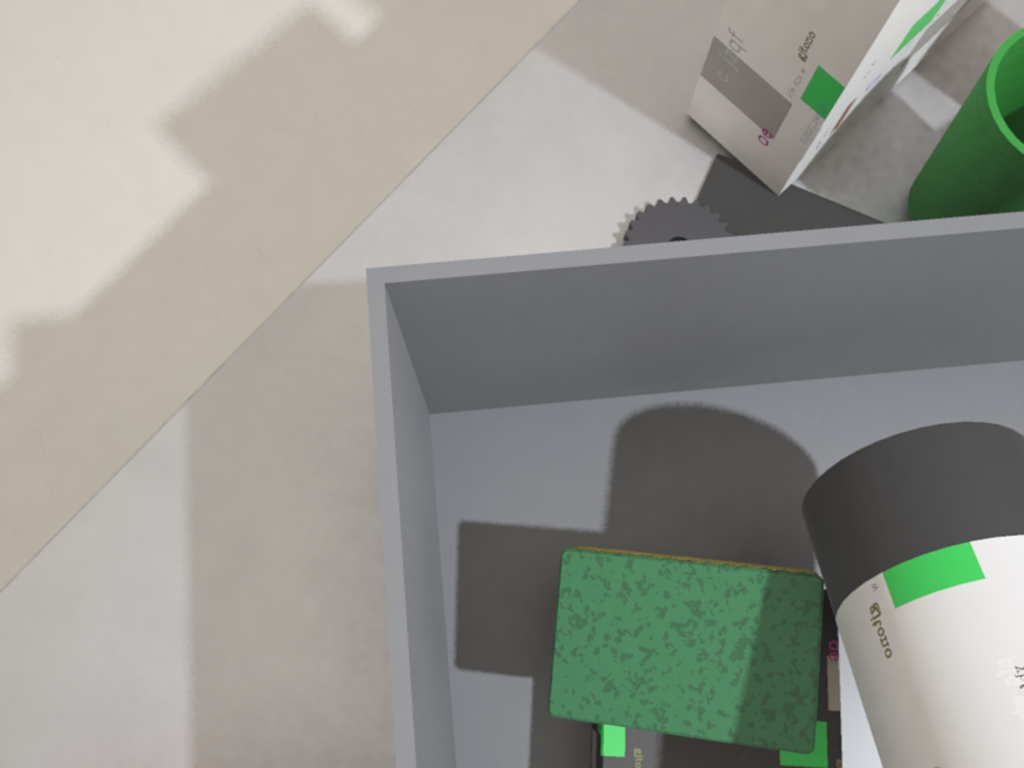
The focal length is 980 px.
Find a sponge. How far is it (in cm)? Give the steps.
Position in the image: (688, 647)
Edges: (554, 635), (819, 663)
Span in pixels = sqrt((819 - 554)**2 + (663 - 635)**2) = 266 px
Physical span ~ 8.9 cm
Distance = focal length * physical span / span in pixels = 980 * 8.9 / 266 = 32.8 cm
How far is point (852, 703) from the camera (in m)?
0.40
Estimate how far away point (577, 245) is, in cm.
45.6
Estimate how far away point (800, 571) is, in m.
0.34
